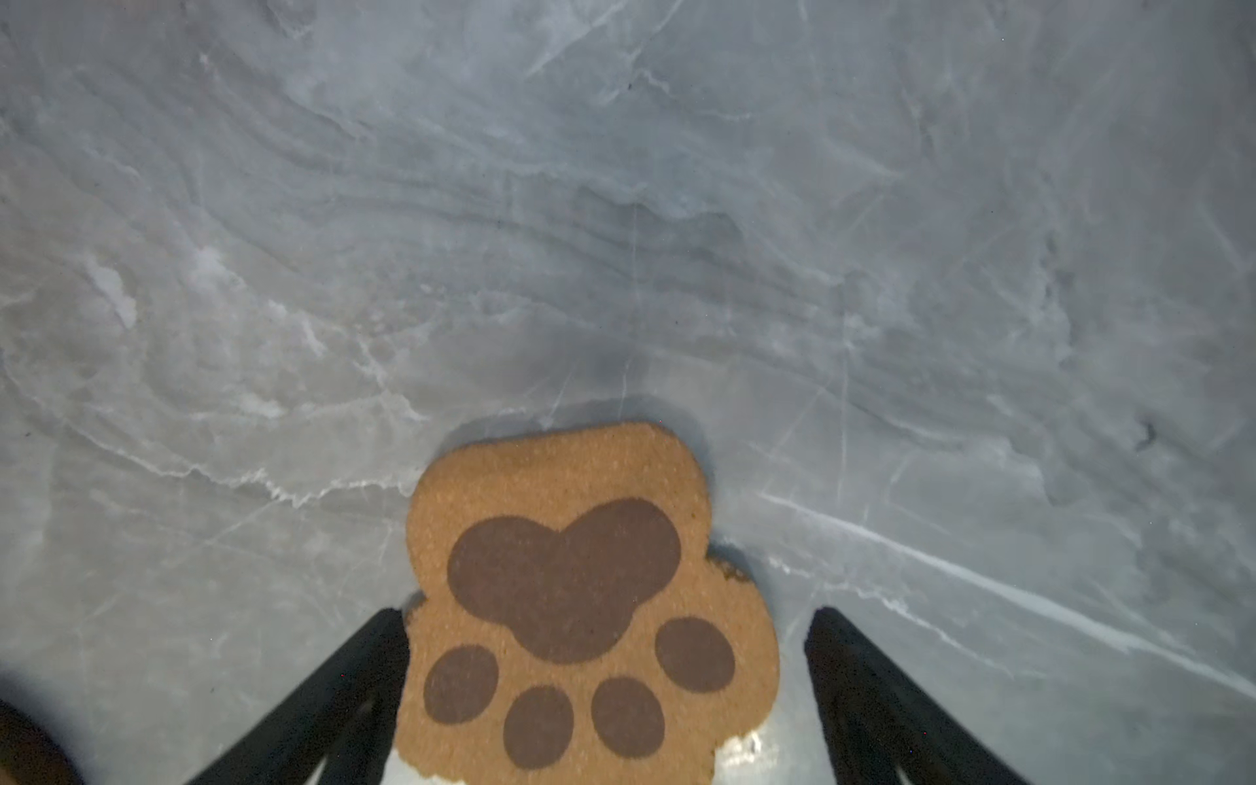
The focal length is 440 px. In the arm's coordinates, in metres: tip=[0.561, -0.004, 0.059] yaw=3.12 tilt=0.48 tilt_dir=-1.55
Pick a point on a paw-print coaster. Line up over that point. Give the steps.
Paw-print coaster: pixel (577, 597)
Spot straight below the gripper: (611, 564)
Offset right in the picture: about -0.010 m
Offset up in the picture: about -0.009 m
Picture right, in the arm's axes = (cos(yaw), sin(yaw)) = (cos(3.12), sin(3.12)) = (-1.000, 0.022)
Picture up, in the arm's axes = (-sin(yaw), cos(yaw)) = (-0.022, -1.000)
Move = offset right * picture right + offset up * picture up = -0.010 * (-1.000, 0.022) + (-0.009) * (-0.022, -1.000) = (0.010, 0.009) m
Target = tip + move = (0.561, -0.004) + (0.010, 0.009) = (0.571, 0.005) m
Length of the move = sqrt(0.010^2 + 0.009^2) = 0.013 m
Already lined up (within 0.02 m)? 0.013 < 0.02, so yes
